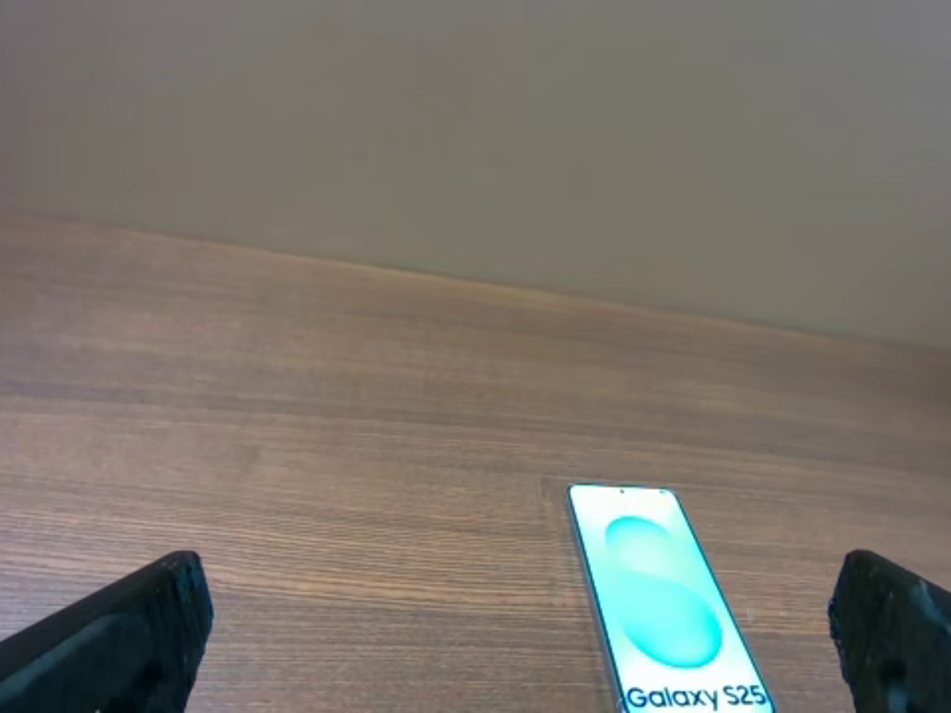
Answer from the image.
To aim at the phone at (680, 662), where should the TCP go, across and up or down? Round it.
Shift 0.07 meters to the right and 0.19 meters down.

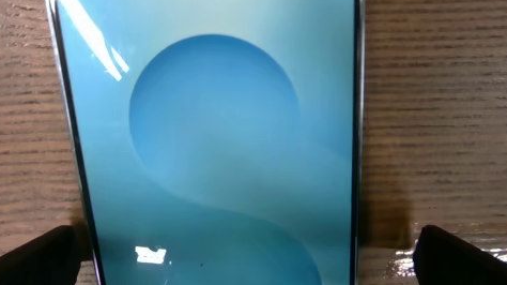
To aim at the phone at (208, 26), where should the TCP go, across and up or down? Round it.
Shift 0.01 meters to the left and 0.06 meters up.

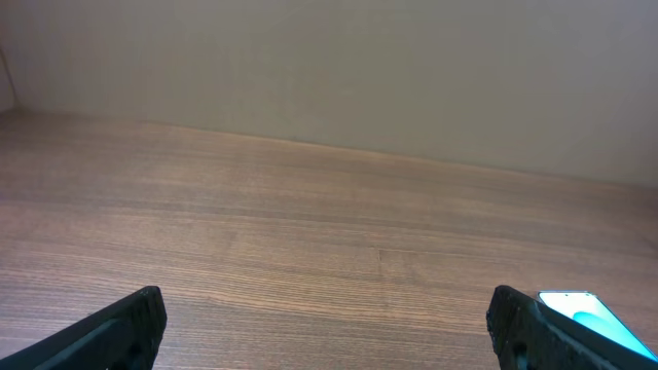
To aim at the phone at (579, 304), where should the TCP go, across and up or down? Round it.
Shift 0.26 meters to the right and 0.19 meters down.

